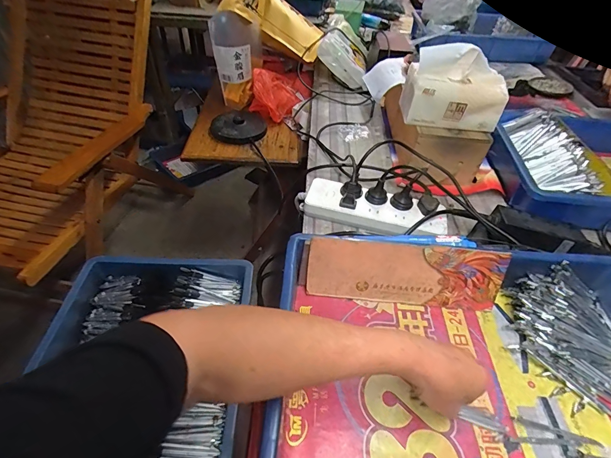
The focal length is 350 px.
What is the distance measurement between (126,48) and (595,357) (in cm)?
123.3

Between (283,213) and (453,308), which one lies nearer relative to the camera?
(453,308)

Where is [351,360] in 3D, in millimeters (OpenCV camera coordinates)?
(37, 106, 279)

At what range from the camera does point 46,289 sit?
1020mm

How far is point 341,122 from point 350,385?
0.562 meters

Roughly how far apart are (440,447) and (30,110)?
4.140ft

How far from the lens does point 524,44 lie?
101.6 cm

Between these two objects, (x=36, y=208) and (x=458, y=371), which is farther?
(x=36, y=208)

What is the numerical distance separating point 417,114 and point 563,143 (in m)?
0.254

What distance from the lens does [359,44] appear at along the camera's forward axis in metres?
0.960

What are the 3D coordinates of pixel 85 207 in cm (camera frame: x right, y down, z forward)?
(-59.1, -5.9, 92.8)

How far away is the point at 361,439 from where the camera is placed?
1.138 ft

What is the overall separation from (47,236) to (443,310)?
0.955 m

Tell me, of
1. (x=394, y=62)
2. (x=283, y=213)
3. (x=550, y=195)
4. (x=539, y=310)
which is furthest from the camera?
(x=283, y=213)

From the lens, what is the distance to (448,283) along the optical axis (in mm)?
442

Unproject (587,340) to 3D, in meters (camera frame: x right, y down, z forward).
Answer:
(0.335, 0.133, 0.412)

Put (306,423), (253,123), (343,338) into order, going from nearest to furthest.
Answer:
(343,338) → (306,423) → (253,123)

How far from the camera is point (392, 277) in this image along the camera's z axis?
1.456ft

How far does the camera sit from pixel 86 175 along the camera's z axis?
0.889 m

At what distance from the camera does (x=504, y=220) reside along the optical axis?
1.693ft

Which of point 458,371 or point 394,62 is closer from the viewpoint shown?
point 458,371

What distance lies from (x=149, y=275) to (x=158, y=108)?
45.45 inches

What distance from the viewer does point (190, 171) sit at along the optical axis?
149.1cm
